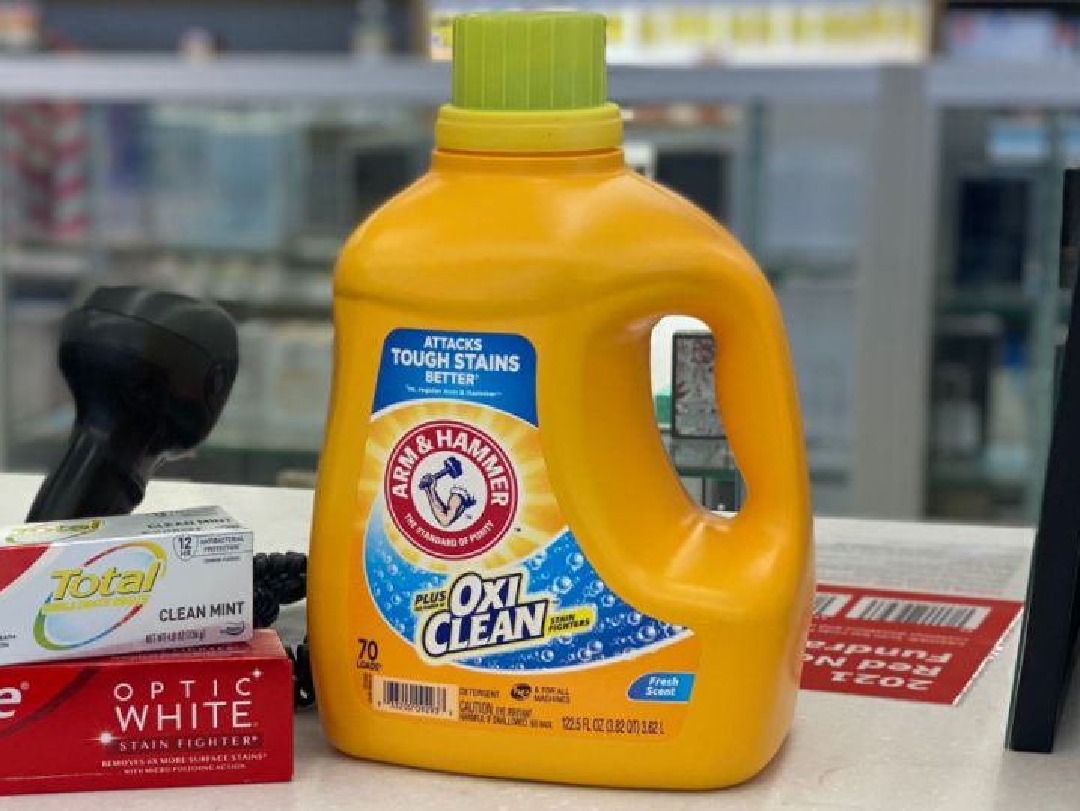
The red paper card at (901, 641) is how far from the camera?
Close to 129.0 cm.

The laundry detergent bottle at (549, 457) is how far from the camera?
Close to 108.3 cm.

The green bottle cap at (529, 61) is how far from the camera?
Close to 109.2 cm.

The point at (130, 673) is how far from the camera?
Close to 110.1 cm.

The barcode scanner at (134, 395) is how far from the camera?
Close to 127.4 cm.

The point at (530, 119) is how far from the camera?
Close to 109.1 cm.

